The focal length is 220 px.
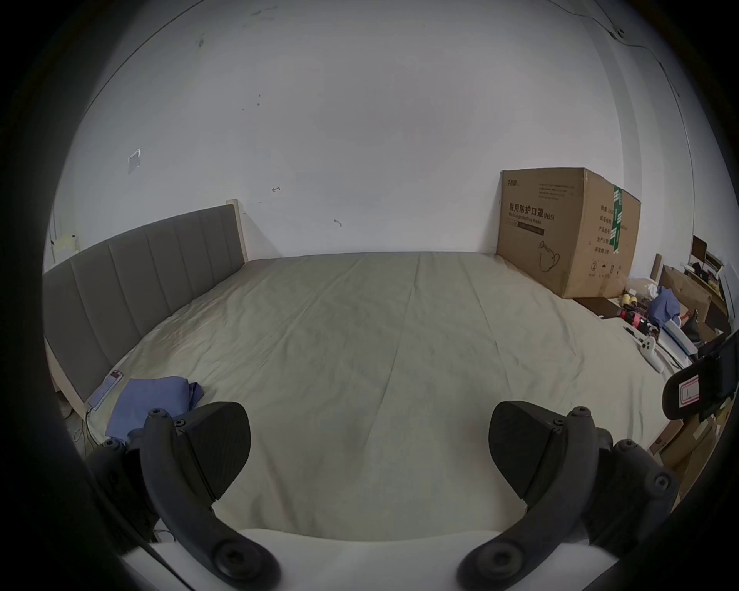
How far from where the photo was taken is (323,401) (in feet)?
1.074

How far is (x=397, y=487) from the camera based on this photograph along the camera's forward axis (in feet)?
0.651

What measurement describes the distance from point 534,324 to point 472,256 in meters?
0.657

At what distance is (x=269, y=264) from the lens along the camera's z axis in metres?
1.050

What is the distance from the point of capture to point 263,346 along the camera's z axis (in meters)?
0.455

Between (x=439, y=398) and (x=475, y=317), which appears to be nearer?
(x=439, y=398)

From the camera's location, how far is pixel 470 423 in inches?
10.69

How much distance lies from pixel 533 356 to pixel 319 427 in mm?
449

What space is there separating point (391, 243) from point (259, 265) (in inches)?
28.08

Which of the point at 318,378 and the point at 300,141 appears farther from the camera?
the point at 300,141

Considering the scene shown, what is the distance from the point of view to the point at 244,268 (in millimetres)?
1041

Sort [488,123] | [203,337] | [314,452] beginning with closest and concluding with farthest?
[314,452]
[203,337]
[488,123]

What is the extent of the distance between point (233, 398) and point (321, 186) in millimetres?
1031

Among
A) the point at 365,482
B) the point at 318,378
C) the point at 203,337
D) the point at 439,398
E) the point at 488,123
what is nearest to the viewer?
the point at 365,482

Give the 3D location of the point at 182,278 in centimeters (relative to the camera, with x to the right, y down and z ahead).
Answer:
(-74.4, -6.9, 65.6)

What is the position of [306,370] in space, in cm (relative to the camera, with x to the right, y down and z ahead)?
(-12.1, 14.2, 39.1)

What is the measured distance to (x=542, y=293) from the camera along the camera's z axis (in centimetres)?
64.8

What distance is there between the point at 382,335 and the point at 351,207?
32.00 inches

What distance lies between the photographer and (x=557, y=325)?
0.465m

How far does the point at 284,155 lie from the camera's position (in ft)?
3.086

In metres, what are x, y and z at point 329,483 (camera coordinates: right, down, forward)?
(-0.050, 0.234, 0.203)

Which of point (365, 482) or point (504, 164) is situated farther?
point (504, 164)

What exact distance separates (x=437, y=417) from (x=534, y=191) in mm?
1002
